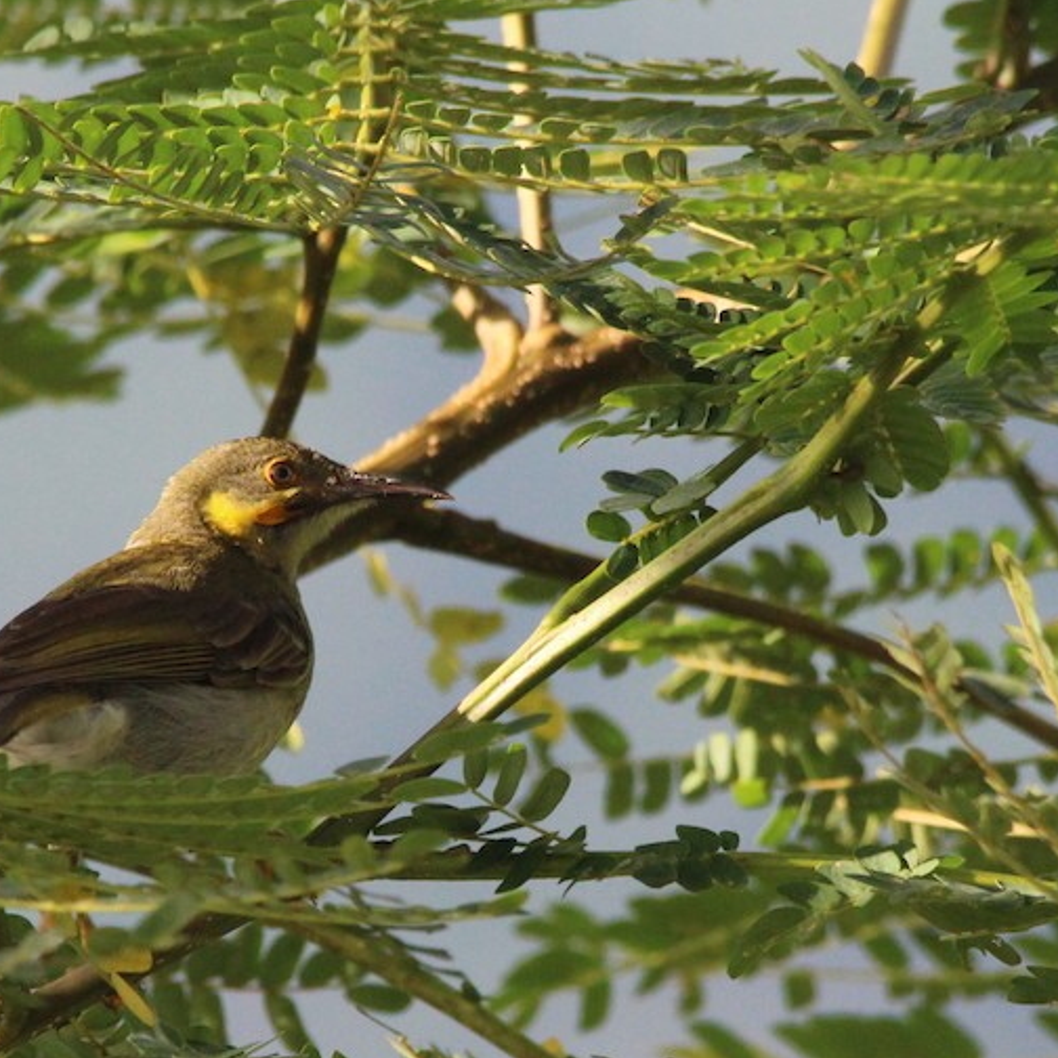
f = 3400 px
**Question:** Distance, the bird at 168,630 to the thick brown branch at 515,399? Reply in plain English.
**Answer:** Straight-line distance, the bird at 168,630 to the thick brown branch at 515,399: 4.5 inches.

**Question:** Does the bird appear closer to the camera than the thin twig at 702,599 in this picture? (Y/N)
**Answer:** N.

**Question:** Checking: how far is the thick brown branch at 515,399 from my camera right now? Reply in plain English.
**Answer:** The distance between the lens and the thick brown branch at 515,399 is 24.3 inches.

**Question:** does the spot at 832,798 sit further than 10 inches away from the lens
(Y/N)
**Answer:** Y.

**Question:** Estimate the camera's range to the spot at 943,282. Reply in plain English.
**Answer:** From where the picture was taken, the spot at 943,282 is about 17.9 inches away.

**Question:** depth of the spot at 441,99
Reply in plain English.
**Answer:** The spot at 441,99 appears at a camera distance of 19.4 inches.

